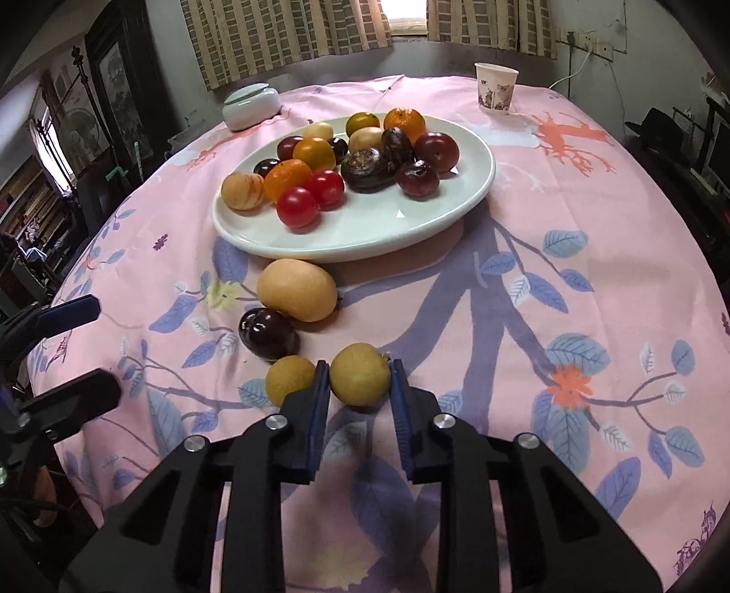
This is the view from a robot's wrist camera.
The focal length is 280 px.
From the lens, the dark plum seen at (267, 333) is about one hundred thirty-six millimetres away.
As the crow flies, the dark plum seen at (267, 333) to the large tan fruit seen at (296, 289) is twenty-seven millimetres.
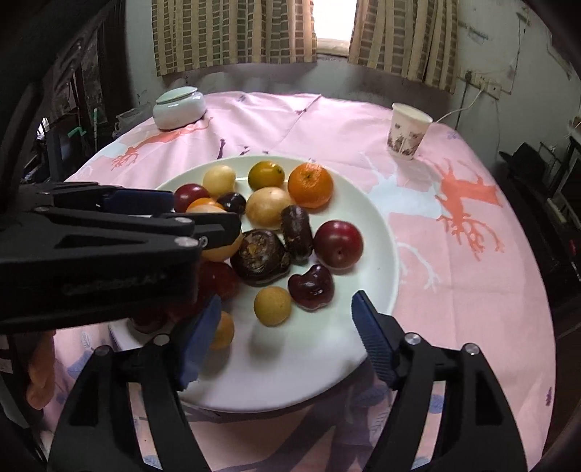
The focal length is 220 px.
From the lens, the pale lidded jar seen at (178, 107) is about four hundred two millimetres away.
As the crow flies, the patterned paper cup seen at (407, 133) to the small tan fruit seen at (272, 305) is three hundred twenty-six millimetres.
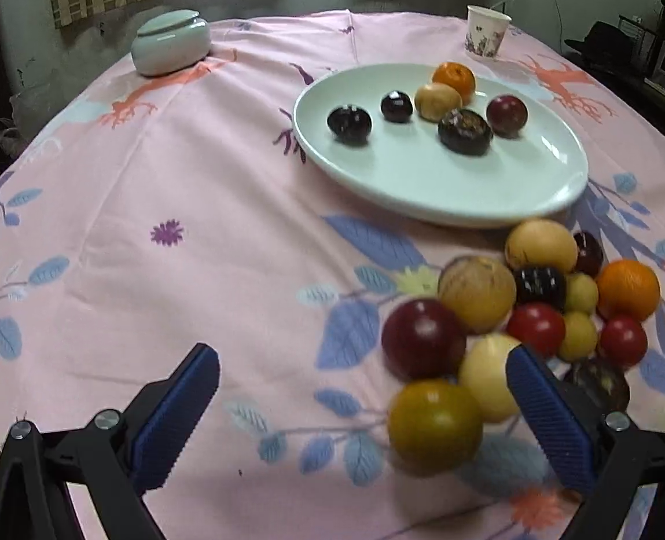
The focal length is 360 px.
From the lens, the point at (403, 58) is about four hundred forty-seven millimetres away.
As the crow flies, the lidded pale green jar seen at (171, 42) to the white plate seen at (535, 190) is five hundred twenty-seven millimetres.
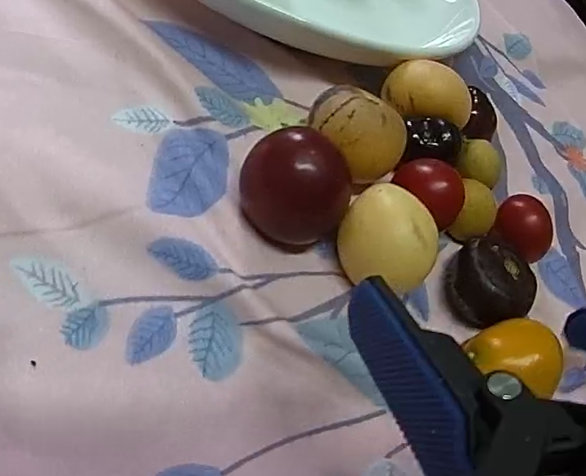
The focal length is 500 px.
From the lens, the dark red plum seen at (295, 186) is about one hundred sixty-four millimetres away.
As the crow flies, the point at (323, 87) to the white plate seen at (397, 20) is one hundred one millimetres.
